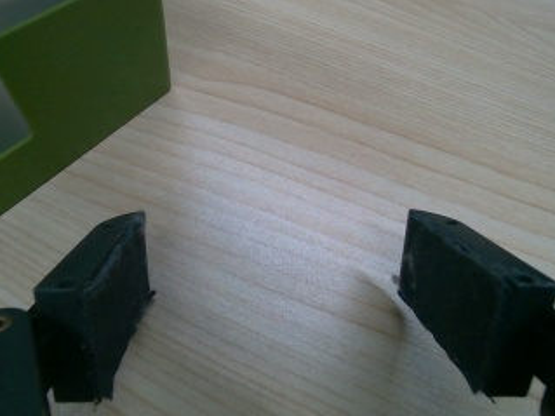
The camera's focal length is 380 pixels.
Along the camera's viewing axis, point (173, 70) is 15.8cm out.
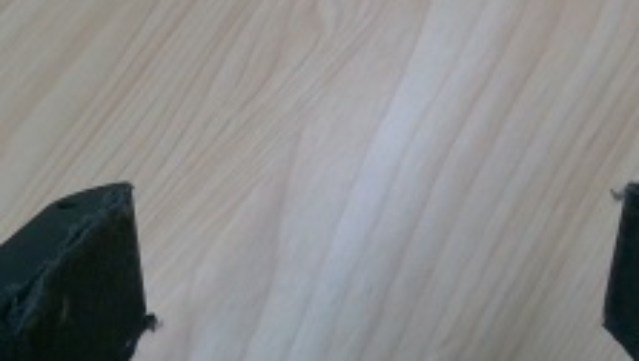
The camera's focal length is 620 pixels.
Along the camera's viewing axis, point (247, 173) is 19.3cm out.
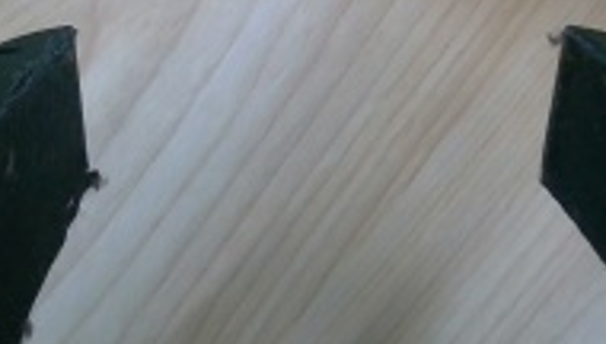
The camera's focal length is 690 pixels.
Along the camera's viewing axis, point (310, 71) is 16.0cm out.
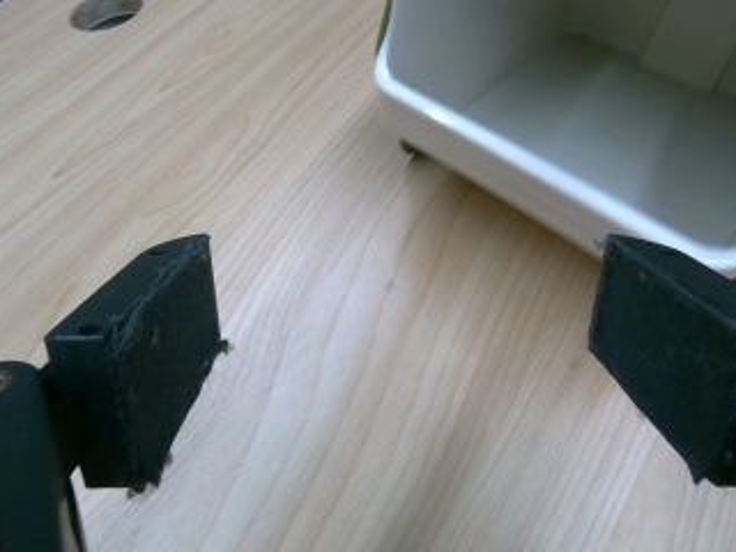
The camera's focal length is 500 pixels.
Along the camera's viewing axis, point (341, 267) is 21.6cm out.
